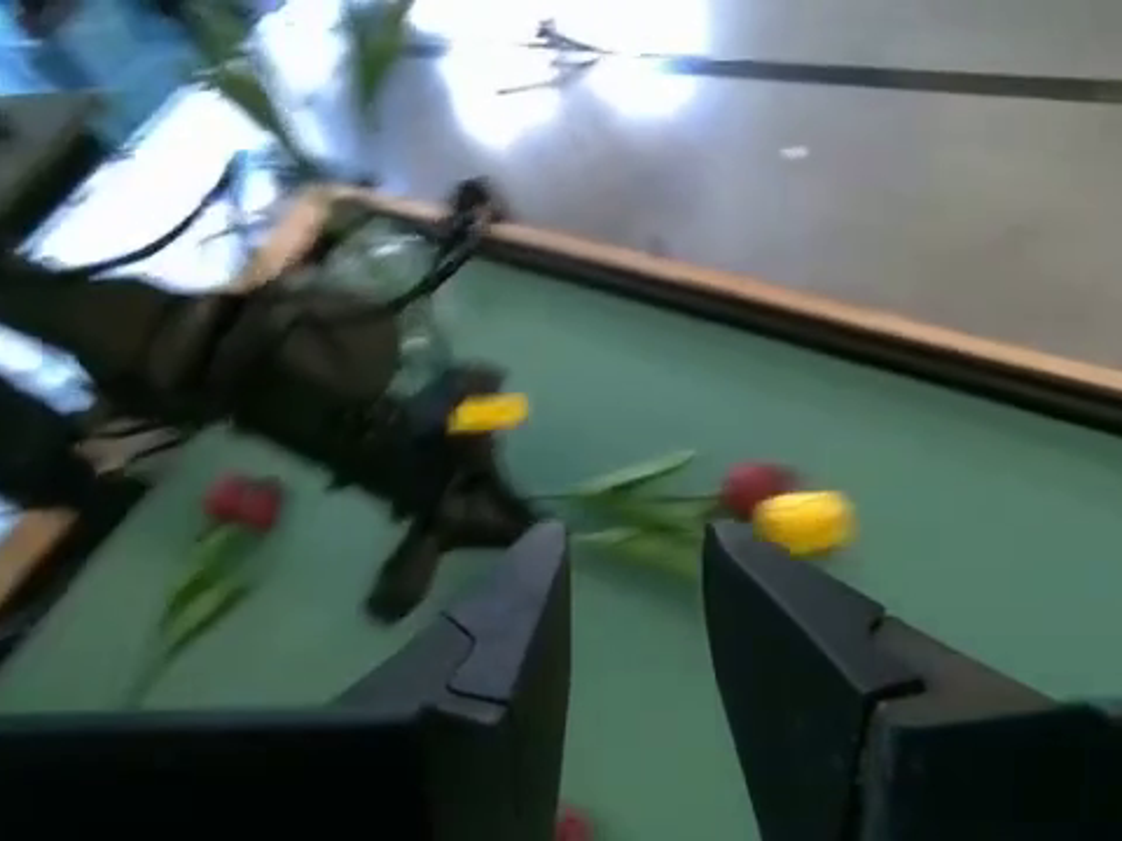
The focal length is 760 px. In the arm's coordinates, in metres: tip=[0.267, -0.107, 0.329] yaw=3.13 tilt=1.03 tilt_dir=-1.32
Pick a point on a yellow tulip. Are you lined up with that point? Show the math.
Yellow tulip: pixel (489, 412)
Where the gripper would land if lowered vertically: (877, 832)
Error right in the image ≈ -0.152 m
Error up in the image ≈ 0.198 m
Image right, in the arm's axes = (cos(yaw), sin(yaw)) = (cos(3.13), sin(3.13)) = (-1.000, 0.012)
Image up, in the arm's axes = (-sin(yaw), cos(yaw)) = (-0.012, -1.000)
Move = error right × image right + error up × image up = -0.152 × (-1.000, 0.012) + 0.198 × (-0.012, -1.000) = (0.150, -0.200) m
Goal = tip + move = (0.267, -0.107) + (0.150, -0.200) = (0.417, -0.307) m
Distance to move = √(0.150² + (-0.200)²) = 0.250 m
Lined up (within 0.02 m)? 0.250 ≥ 0.02, so no
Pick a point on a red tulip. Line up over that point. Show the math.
Red tulip: pixel (760, 480)
Where the gripper would land if lowered vertically: (877, 832)
Error right in the image ≈ -0.026 m
Error up in the image ≈ 0.186 m
Image right, in the arm's axes = (cos(yaw), sin(yaw)) = (cos(3.13), sin(3.13)) = (-1.000, 0.012)
Image up, in the arm's axes = (-sin(yaw), cos(yaw)) = (-0.012, -1.000)
Move = error right × image right + error up × image up = -0.026 × (-1.000, 0.012) + 0.186 × (-0.012, -1.000) = (0.024, -0.186) m
Goal = tip + move = (0.267, -0.107) + (0.024, -0.186) = (0.291, -0.293) m
Distance to move = √(0.024² + (-0.186)²) = 0.188 m
Lined up before moving (within 0.02 m)? 0.188 ≥ 0.02, so no
